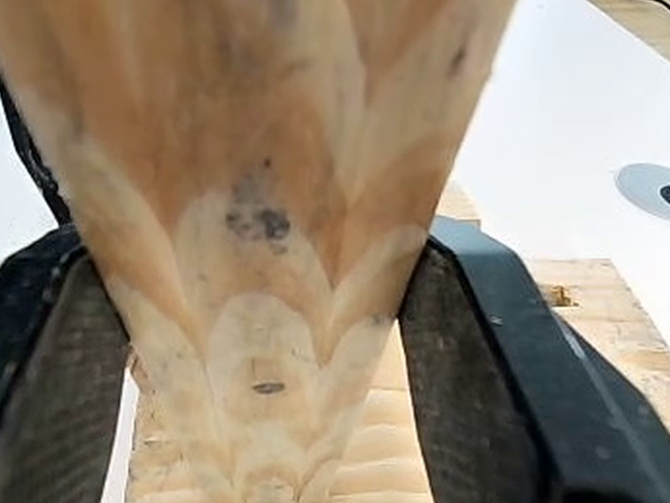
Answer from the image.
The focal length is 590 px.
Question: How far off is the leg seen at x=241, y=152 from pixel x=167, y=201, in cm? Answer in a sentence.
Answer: Measured point to point, pixel x=167, y=201 and the leg seen at x=241, y=152 are 1.0 centimetres apart.

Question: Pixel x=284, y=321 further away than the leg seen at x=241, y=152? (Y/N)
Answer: Y

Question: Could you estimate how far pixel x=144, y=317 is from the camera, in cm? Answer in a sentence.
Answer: The range from the camera to pixel x=144, y=317 is 7.7 centimetres.

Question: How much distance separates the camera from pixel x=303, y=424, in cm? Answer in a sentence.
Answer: Pixel x=303, y=424 is at a depth of 10.4 centimetres.

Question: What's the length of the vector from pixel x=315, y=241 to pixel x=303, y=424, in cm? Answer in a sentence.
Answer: Measured in 3D, the distance from pixel x=315, y=241 to pixel x=303, y=424 is 4.8 centimetres.

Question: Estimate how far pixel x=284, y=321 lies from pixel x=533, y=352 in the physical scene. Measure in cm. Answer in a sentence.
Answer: Between pixel x=533, y=352 and pixel x=284, y=321, the distance is 3.0 centimetres.

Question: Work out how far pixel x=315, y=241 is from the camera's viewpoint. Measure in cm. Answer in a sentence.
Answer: The depth of pixel x=315, y=241 is 6.8 centimetres.

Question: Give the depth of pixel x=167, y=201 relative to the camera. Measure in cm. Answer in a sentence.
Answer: The distance between the lens and pixel x=167, y=201 is 6.1 centimetres.

